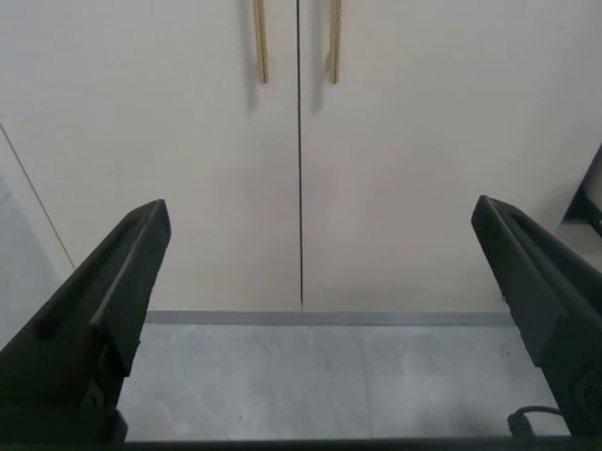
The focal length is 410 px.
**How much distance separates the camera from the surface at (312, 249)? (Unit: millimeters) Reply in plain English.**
The surface at (312, 249) sits 680 millimeters from the camera.

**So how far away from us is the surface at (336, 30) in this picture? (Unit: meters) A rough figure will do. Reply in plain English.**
Seen from the camera, the surface at (336, 30) lies at a depth of 0.44 meters.

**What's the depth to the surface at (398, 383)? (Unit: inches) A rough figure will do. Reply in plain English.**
The range from the camera to the surface at (398, 383) is 31 inches.

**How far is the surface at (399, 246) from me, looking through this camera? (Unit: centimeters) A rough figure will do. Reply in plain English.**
The depth of the surface at (399, 246) is 67 centimeters.

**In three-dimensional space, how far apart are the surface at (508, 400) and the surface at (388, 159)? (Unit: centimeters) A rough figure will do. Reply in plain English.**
The actual distance between the surface at (508, 400) and the surface at (388, 159) is close to 52 centimeters.

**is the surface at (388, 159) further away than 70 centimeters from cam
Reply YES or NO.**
NO

